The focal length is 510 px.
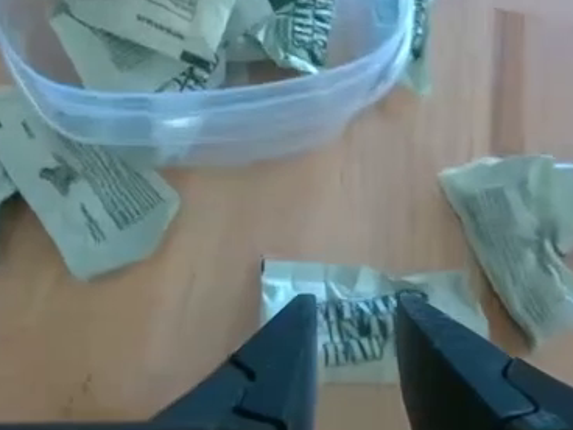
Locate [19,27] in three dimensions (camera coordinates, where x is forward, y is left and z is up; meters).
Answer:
(0.123, 0.062, 0.043)

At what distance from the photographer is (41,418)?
0.125 meters

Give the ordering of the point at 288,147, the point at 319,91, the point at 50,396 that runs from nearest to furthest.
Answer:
the point at 319,91, the point at 50,396, the point at 288,147

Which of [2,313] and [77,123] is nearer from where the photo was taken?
[77,123]

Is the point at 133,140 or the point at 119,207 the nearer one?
the point at 133,140

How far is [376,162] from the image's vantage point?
0.152 m

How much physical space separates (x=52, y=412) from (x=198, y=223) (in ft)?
0.195

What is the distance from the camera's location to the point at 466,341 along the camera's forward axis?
0.080 m

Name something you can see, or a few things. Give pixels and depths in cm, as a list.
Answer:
- bin (189, 106): 10.3 cm

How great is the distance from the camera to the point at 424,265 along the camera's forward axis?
0.141 m

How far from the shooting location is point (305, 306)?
99 mm

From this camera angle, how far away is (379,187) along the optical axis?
5.89 inches

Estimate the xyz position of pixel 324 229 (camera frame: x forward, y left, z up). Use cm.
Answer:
(14.4, -1.1, -0.4)

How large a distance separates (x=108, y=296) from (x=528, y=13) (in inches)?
6.51

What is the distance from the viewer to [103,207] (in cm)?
13.9

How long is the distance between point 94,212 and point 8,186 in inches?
0.91

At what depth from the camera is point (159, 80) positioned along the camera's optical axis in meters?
0.136

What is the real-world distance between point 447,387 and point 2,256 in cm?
11.8
